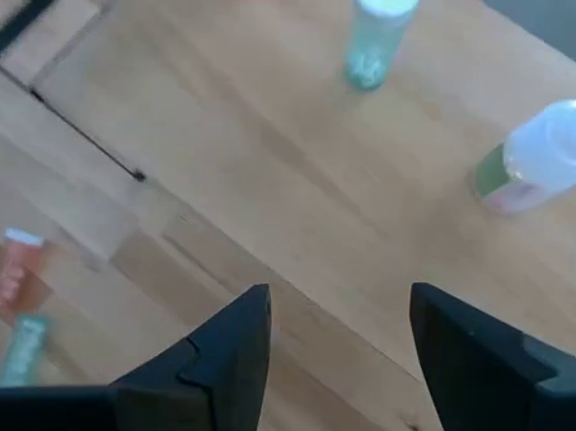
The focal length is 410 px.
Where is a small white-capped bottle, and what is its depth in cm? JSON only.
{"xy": [556, 151], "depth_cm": 15.7}
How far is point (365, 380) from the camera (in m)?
0.335
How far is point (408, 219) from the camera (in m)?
0.211
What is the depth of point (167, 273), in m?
0.346
